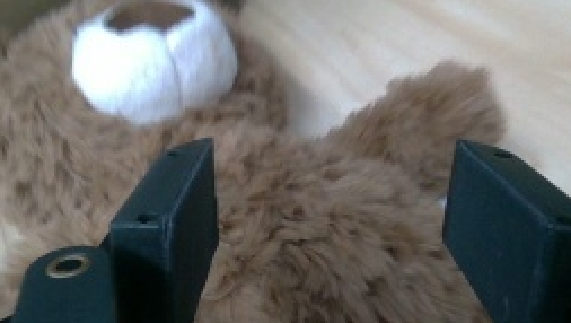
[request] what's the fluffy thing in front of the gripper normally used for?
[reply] it's a stuffed toy, normally used for cuddling or playing with.
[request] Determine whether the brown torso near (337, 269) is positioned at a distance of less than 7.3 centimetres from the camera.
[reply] No.
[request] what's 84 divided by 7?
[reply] it's 12
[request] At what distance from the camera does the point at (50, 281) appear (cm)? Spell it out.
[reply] Six centimetres.
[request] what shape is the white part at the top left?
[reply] it's rounded, a bit like a puffy ball.
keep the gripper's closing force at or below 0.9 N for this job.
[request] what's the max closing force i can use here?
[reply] the closing force should be no more than 0.9 N.
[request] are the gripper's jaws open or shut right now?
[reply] they're open, with a wide gap between them.
